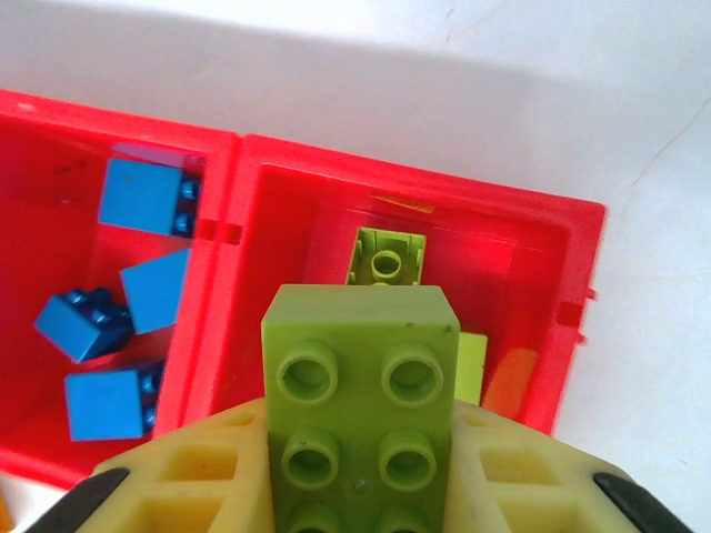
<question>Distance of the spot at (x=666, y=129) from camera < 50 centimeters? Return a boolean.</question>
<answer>True</answer>
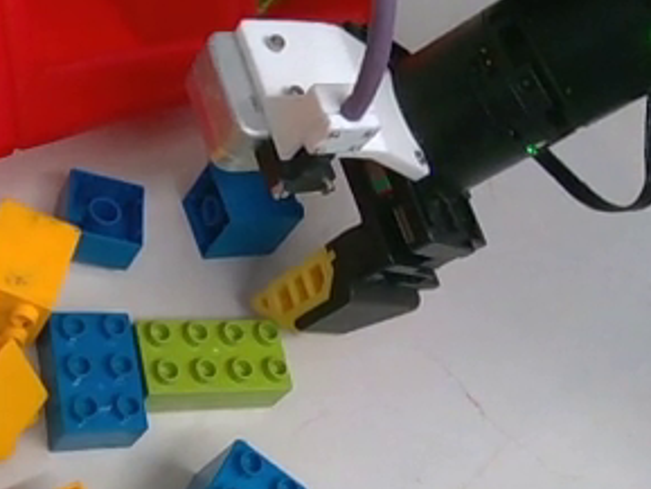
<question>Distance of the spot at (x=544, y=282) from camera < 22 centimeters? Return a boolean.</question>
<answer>False</answer>
